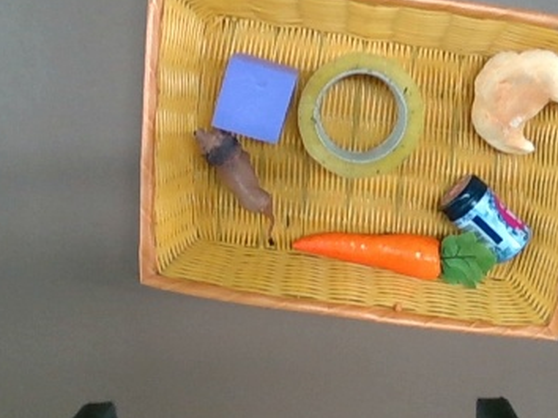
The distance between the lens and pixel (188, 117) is fifty-seven centimetres.
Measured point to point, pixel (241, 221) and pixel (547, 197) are twenty-nine centimetres apart.
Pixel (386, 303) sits fifty-six centimetres from the camera.
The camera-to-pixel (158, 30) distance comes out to fifty-two centimetres.
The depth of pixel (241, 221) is sixty-one centimetres.
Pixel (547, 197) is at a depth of fifty-five centimetres.
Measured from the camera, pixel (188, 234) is sixty centimetres away.
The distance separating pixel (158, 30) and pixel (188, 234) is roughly nineteen centimetres.
